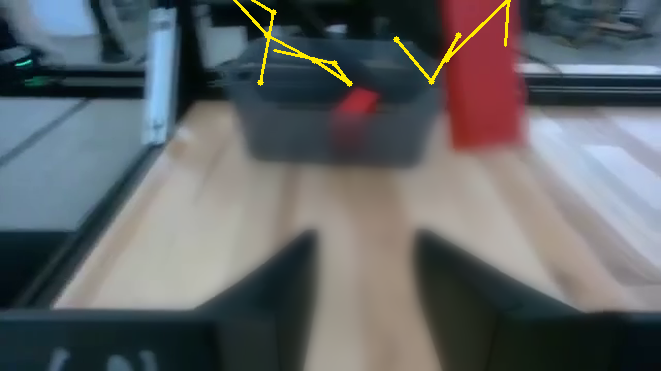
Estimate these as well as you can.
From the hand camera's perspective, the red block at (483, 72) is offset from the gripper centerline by five centimetres up.
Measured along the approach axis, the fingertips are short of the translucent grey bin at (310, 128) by twenty centimetres.
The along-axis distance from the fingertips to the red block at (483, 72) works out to three centimetres.
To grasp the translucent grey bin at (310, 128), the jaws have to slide left.
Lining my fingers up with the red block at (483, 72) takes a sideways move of four centimetres right.
